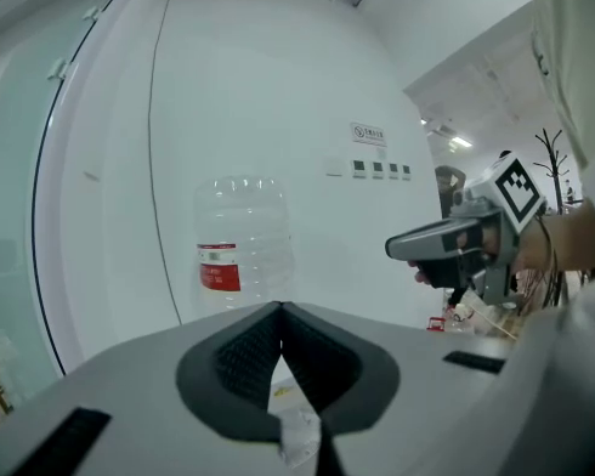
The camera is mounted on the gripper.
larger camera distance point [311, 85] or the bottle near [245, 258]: point [311, 85]
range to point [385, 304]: 98.8 cm
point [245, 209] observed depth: 35.9 cm
